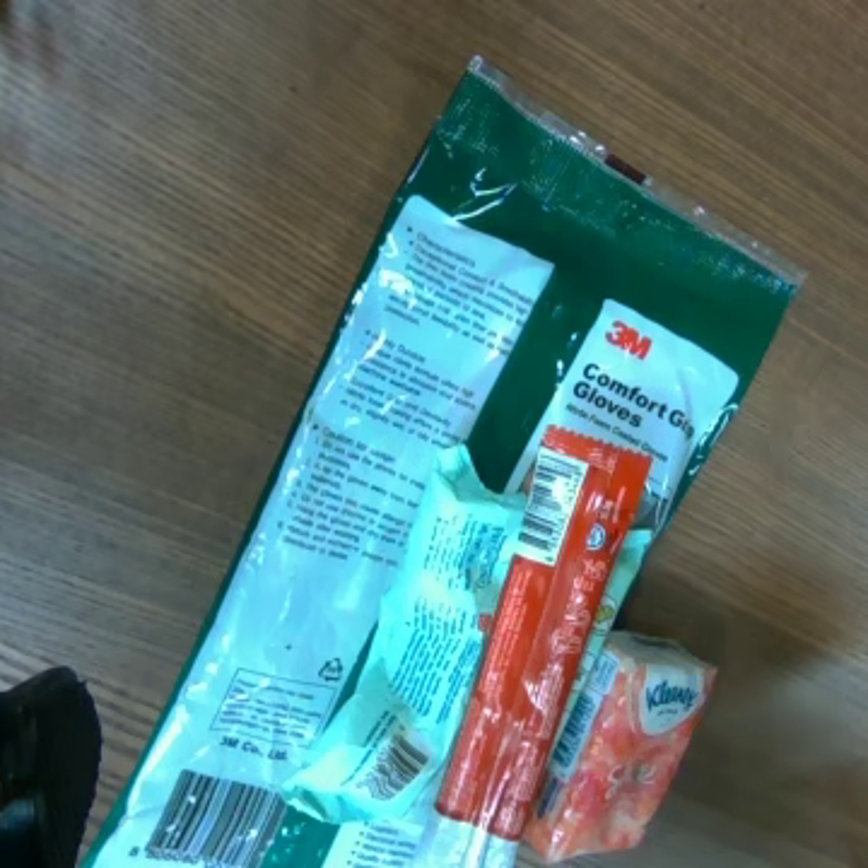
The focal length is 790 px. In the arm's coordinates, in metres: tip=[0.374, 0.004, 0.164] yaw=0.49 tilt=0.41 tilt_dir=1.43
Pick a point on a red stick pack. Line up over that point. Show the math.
Red stick pack: pixel (589, 473)
Where the gripper would land: (408, 480)
Error right in the picture ≈ 0.050 m
Error up in the picture ≈ 0.006 m
Picture right, in the arm's axes = (cos(yaw), sin(yaw)) = (cos(0.49), sin(0.49)) = (0.882, 0.471)
Picture up, in the arm's axes = (-sin(yaw), cos(yaw)) = (-0.471, 0.882)
Move = error right × picture right + error up × picture up = 0.050 × (0.882, 0.471) + 0.006 × (-0.471, 0.882) = (0.041, 0.029) m
New position = tip + move = (0.374, 0.004) + (0.041, 0.029) = (0.415, 0.033) m
Length of the move = √(0.041² + 0.029²) = 0.050 m
Lined up before the move (within 0.02 m)? 0.050 ≥ 0.02, so no
